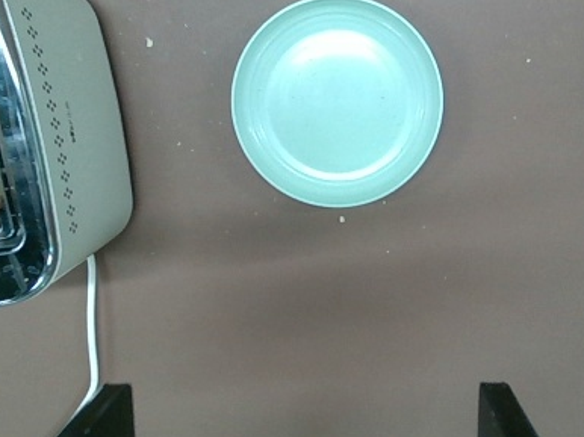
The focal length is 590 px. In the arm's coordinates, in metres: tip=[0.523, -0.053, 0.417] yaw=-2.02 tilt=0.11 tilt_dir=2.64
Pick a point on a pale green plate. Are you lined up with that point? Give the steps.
Pale green plate: at (336, 102)
Where the gripper would land: (336, 151)
Error right in the picture ≈ 0.000 m
Error up in the picture ≈ 0.049 m
Picture right, in the arm's axes = (cos(yaw), sin(yaw)) = (cos(-2.02), sin(-2.02)) = (-0.434, -0.901)
Picture up, in the arm's axes = (-sin(yaw), cos(yaw)) = (0.901, -0.434)
Move = error right × picture right + error up × picture up = 0.000 × (-0.434, -0.901) + 0.049 × (0.901, -0.434) = (0.044, -0.021) m
Target = tip + move = (0.523, -0.053) + (0.044, -0.021) = (0.567, -0.074) m
Distance to move = √(0.044² + (-0.021)²) = 0.049 m
Lined up (within 0.02 m)? 0.049 ≥ 0.02, so no
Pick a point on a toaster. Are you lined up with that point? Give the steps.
Toaster: at (68, 124)
Where the gripper would land: (336, 151)
Error right in the picture ≈ -0.204 m
Error up in the picture ≈ 0.045 m
Picture right, in the arm's axes = (cos(yaw), sin(yaw)) = (cos(-2.02), sin(-2.02)) = (-0.434, -0.901)
Picture up, in the arm's axes = (-sin(yaw), cos(yaw)) = (0.901, -0.434)
Move = error right × picture right + error up × picture up = -0.204 × (-0.434, -0.901) + 0.045 × (0.901, -0.434) = (0.129, 0.164) m
Target = tip + move = (0.523, -0.053) + (0.129, 0.164) = (0.652, 0.111) m
Distance to move = √(0.129² + 0.164²) = 0.209 m
Lined up (within 0.02 m)? 0.209 ≥ 0.02, so no
